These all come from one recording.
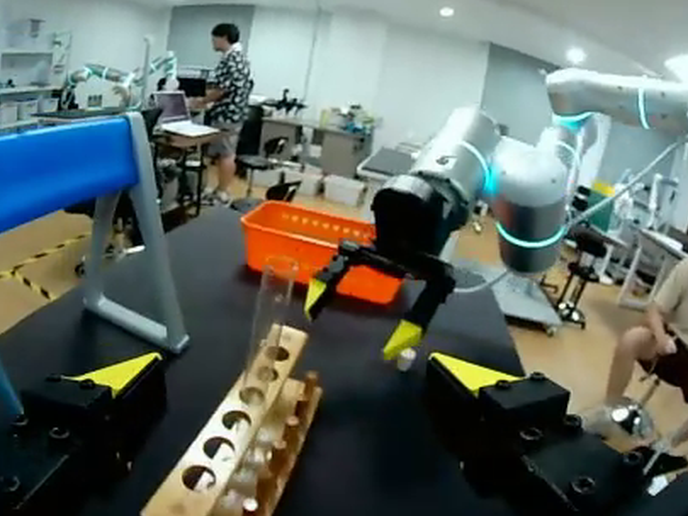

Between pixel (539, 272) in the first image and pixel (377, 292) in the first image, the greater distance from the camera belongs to pixel (377, 292) in the first image.
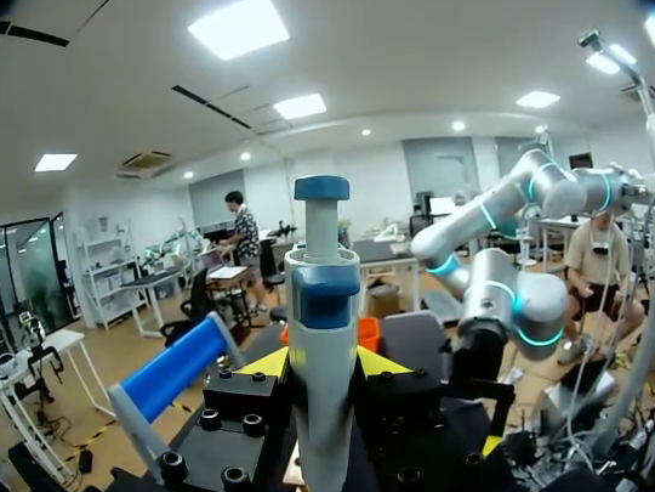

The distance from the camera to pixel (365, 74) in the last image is two hundred thirty-nine centimetres.
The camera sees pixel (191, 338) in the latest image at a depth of thirty-nine centimetres.
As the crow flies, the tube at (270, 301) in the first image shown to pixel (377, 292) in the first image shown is forty centimetres.
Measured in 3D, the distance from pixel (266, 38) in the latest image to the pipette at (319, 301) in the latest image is two hundred thirteen centimetres.
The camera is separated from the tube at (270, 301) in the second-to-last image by twenty-two centimetres.
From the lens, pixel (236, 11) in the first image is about four hundred sixty-four centimetres away.
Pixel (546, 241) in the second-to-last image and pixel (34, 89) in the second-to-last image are four hundred eighty-six centimetres apart.
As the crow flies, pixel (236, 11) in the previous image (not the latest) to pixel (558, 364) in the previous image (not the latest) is six hundred sixteen centimetres.
